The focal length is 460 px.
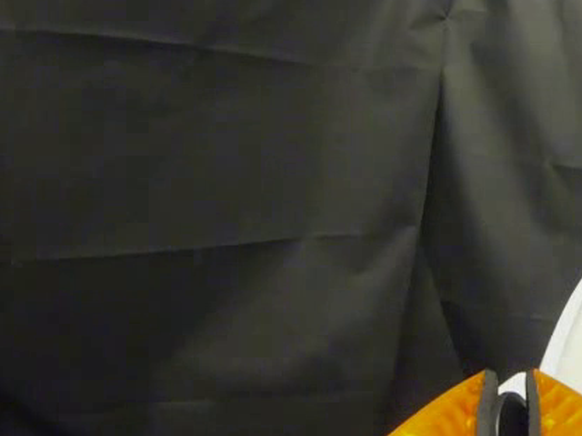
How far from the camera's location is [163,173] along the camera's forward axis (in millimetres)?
730

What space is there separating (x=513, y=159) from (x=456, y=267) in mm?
330

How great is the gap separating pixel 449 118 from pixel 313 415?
82.9 centimetres

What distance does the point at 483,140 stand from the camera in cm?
97.3

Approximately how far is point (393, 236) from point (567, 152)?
458mm

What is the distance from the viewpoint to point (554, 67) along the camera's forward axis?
88.2cm

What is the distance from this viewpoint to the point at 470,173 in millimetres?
983

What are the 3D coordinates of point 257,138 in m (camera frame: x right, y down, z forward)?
(-0.064, -0.153, 0.800)

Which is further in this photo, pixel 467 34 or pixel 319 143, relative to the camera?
pixel 467 34

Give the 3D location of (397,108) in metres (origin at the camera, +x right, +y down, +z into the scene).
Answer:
(0.220, -0.268, 0.945)

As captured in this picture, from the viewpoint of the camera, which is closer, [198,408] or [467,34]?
[198,408]

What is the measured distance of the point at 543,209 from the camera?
0.934 meters

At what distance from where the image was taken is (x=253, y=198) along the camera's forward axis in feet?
2.680

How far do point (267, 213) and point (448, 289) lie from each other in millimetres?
533

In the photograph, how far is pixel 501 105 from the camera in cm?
95.9

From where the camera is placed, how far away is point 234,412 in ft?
2.756

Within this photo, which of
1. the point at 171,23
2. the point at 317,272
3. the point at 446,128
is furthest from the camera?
the point at 446,128

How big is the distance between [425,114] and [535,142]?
0.268m

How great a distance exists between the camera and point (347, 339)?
941 mm

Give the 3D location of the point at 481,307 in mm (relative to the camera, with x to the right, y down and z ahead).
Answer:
(445, 257, 1025)

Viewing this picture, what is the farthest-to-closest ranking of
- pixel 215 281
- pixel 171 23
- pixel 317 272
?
pixel 317 272 → pixel 215 281 → pixel 171 23

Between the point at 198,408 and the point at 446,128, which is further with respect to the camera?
the point at 446,128

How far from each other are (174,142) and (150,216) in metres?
0.135
